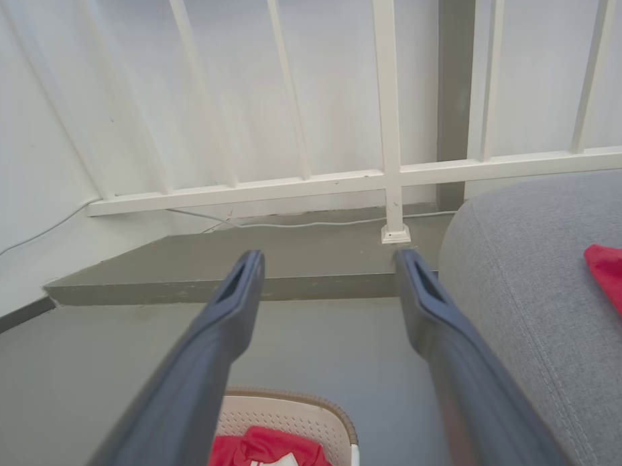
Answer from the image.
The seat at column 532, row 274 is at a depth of 31.0 centimetres.
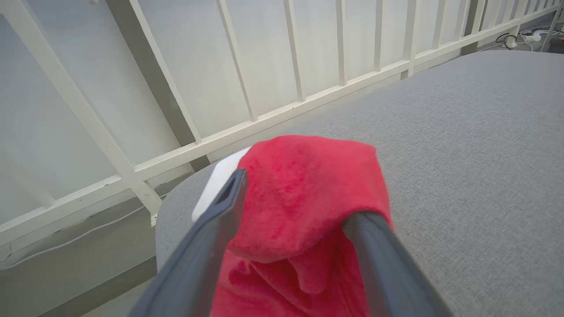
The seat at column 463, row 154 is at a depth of 23.9 centimetres.
